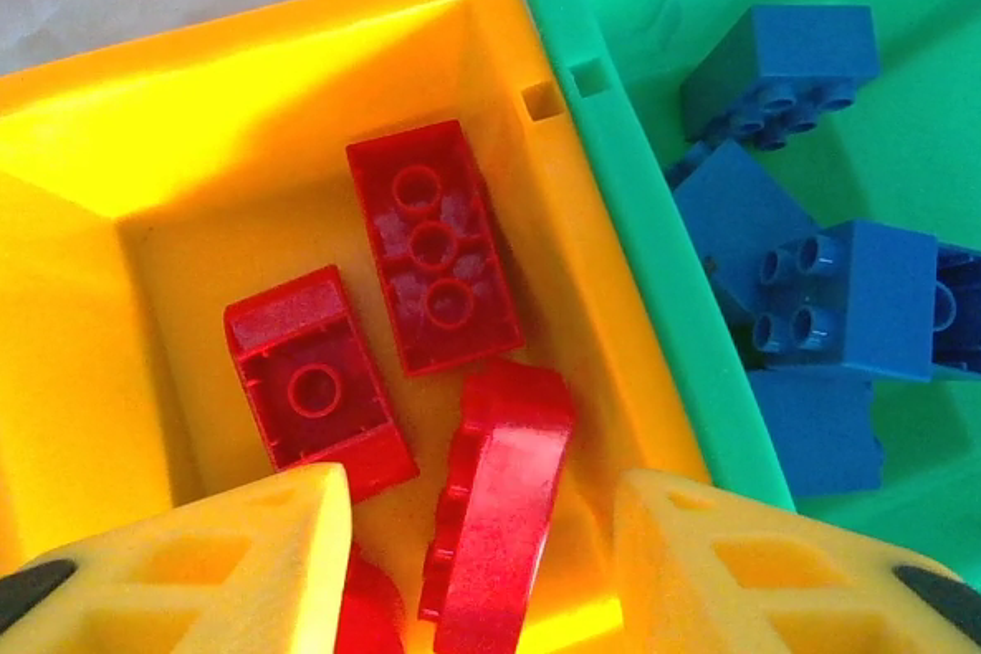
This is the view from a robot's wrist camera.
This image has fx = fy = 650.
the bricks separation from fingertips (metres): 0.09
